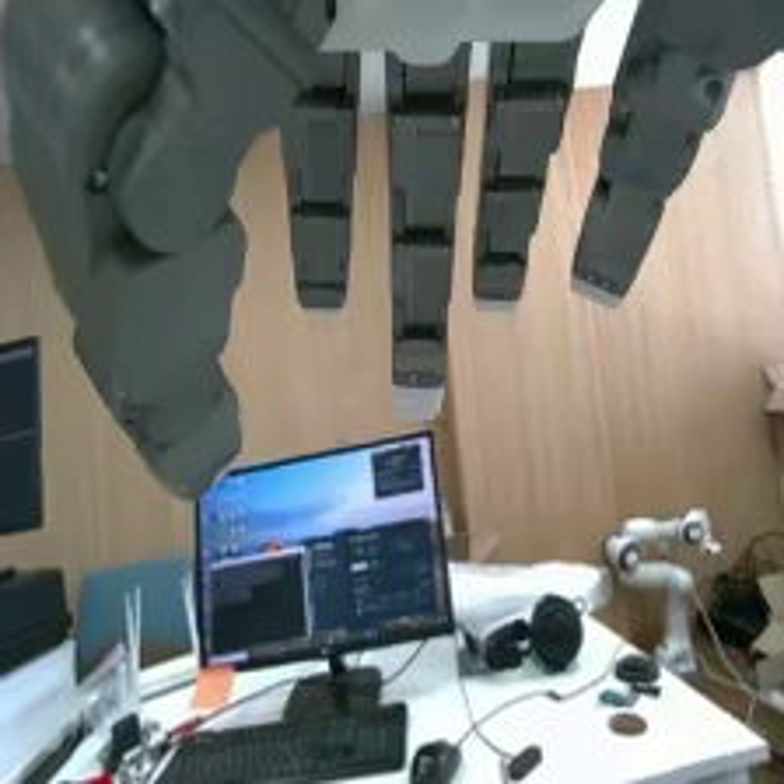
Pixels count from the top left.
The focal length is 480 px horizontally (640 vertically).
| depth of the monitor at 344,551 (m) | 1.025 |
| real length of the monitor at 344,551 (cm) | 53.1 |
